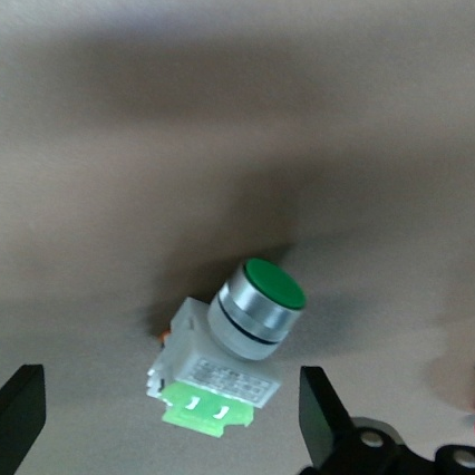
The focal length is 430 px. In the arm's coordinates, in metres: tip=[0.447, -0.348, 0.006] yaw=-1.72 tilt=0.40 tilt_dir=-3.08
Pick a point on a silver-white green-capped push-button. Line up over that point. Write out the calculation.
Silver-white green-capped push-button: pixel (231, 354)
Going straight down, the gripper lands at: (173, 375)
Error right in the image ≈ 0.021 m
Error up in the image ≈ 0.016 m
Image right, in the arm's axes = (cos(yaw), sin(yaw)) = (cos(-1.72), sin(-1.72)) = (-0.149, -0.989)
Image up, in the arm's axes = (-sin(yaw), cos(yaw)) = (0.989, -0.149)
Move = error right × image right + error up × image up = 0.021 × (-0.149, -0.989) + 0.016 × (0.989, -0.149) = (0.013, -0.023) m
Goal = tip + move = (0.447, -0.348) + (0.013, -0.023) = (0.460, -0.371) m
Distance to move = √(0.013² + (-0.023)²) = 0.026 m
Lined up to begin with (within 0.02 m)? 0.026 ≥ 0.02, so no
